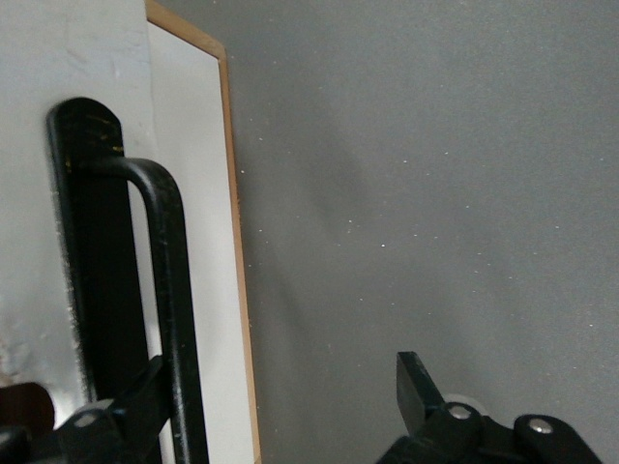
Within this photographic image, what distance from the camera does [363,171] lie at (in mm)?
263

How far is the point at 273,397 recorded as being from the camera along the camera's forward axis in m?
0.316

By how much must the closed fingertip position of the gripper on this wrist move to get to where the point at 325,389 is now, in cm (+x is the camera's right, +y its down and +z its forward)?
(2.1, 6.0, 13.5)

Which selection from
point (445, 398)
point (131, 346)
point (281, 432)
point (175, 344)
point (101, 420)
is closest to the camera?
point (101, 420)

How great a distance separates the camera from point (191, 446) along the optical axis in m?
0.136

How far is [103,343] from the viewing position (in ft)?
0.480

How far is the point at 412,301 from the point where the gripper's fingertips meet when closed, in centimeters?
13.2

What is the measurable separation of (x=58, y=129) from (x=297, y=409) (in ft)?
0.874

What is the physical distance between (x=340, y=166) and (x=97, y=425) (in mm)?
210

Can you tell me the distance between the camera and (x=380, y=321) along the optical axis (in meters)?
0.277

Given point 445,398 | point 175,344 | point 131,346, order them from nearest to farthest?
point 175,344, point 131,346, point 445,398

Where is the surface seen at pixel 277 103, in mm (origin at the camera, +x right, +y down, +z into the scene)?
(-26, -97, 274)

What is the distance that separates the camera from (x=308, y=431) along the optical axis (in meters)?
0.311

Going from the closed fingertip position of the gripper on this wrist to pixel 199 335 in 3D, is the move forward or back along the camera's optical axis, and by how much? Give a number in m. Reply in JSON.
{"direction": "forward", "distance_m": 0.078}

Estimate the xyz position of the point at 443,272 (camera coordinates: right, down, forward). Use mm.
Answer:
(90, 25, 258)

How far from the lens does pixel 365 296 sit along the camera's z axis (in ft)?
0.910

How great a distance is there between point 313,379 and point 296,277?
0.085m

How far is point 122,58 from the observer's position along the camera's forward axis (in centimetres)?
15.8

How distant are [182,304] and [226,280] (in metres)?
0.148

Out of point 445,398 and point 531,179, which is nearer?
point 531,179

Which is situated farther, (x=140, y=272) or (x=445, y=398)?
(x=445, y=398)

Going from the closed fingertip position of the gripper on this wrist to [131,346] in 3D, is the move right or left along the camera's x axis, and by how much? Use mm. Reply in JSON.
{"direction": "left", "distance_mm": 65}

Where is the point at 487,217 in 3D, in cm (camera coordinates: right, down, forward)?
(11.5, -1.2, 24.4)

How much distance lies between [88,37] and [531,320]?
0.287 meters

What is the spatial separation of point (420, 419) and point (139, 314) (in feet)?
0.387

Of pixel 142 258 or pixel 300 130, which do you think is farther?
pixel 300 130

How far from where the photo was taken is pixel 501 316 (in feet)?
0.824
